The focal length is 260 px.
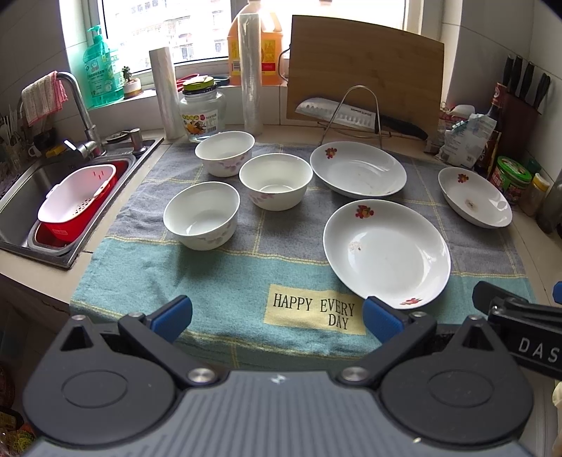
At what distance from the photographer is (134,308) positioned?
29.7 cm

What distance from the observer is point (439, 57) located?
0.41 m

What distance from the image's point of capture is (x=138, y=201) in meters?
0.43

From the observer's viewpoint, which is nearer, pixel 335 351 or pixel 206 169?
pixel 335 351

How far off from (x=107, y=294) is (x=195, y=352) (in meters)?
0.16

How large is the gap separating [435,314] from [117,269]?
44.9 centimetres

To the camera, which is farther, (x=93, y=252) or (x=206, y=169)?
(x=206, y=169)

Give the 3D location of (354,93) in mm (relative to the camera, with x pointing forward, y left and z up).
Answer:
(491, -168, 311)

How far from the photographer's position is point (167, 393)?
50 mm

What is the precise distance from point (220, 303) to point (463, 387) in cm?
28.6

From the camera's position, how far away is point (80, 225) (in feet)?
1.36

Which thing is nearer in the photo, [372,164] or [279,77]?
[372,164]

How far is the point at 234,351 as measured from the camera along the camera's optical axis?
269 millimetres

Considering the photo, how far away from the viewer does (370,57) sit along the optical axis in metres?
0.45

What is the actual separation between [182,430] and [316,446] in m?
0.03

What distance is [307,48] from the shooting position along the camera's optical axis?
0.46 meters

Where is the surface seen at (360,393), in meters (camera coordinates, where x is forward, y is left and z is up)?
(0.053, -0.020, -0.038)

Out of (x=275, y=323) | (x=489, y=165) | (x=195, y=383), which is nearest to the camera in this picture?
(x=195, y=383)

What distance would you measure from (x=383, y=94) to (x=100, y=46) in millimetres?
820

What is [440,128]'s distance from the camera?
0.53m

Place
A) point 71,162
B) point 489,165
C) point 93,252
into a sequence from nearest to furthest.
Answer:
point 93,252 → point 489,165 → point 71,162

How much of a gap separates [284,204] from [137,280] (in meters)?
0.24

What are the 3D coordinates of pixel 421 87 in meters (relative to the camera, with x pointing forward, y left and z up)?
(0.457, -0.325, 0.339)
